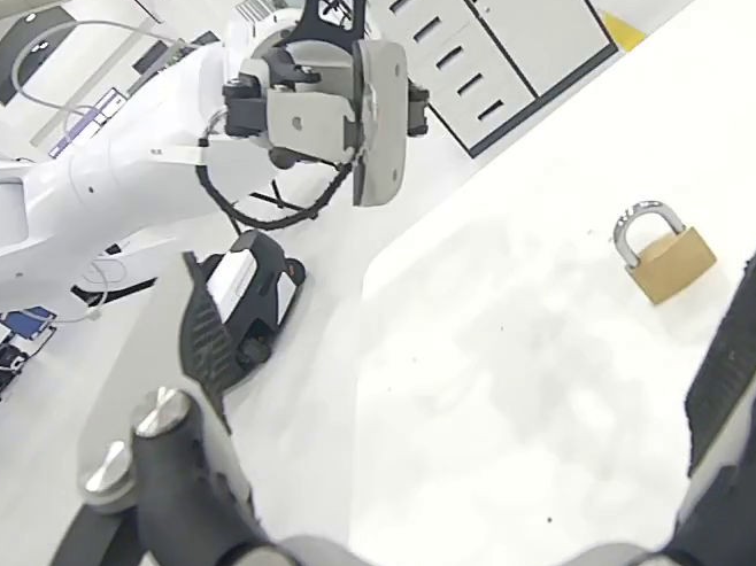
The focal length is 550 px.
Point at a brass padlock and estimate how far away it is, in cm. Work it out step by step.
Pixel: (676, 260)
Opposite edges: (628, 271), (685, 226)
Apparent size = √((685 - 628)² + (271 - 226)²) = 73 px
Real size ≈ 4.0 cm
Depth = focal length · real size / apparent size = 550 · 4.0 / 73 = 30.1 cm
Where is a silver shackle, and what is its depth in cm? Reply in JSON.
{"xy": [649, 204], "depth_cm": 30.6}
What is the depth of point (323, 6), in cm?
30.5
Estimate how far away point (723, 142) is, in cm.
37.0
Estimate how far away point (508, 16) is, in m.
1.85
